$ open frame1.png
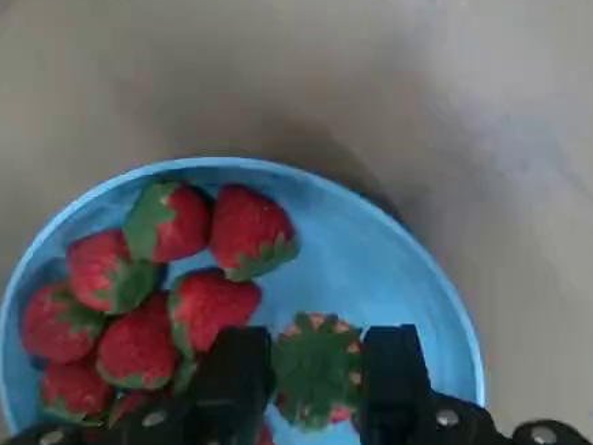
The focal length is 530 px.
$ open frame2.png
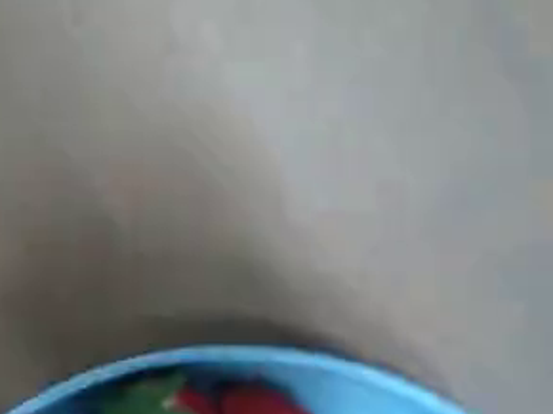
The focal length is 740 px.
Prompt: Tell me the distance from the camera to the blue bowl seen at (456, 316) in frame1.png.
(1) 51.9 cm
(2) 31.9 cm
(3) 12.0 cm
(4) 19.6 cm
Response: 4

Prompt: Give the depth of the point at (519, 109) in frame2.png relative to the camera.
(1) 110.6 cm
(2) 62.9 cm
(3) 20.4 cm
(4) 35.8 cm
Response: 3

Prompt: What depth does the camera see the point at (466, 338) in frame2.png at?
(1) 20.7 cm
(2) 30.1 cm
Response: 1

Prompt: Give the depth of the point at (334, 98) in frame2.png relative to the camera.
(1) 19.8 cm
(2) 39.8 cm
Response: 1

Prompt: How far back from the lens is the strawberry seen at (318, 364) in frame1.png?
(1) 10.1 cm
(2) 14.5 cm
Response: 2

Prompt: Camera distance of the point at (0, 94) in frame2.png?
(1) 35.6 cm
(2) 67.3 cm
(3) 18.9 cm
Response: 3

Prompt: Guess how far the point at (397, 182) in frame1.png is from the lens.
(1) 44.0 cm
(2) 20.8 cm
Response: 2

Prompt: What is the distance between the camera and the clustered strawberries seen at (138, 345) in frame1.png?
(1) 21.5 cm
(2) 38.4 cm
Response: 1

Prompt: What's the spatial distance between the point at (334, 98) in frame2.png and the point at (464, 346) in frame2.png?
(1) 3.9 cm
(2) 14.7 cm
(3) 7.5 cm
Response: 3

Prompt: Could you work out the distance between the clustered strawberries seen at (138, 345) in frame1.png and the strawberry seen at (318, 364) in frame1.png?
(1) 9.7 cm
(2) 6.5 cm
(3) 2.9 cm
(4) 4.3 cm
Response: 1

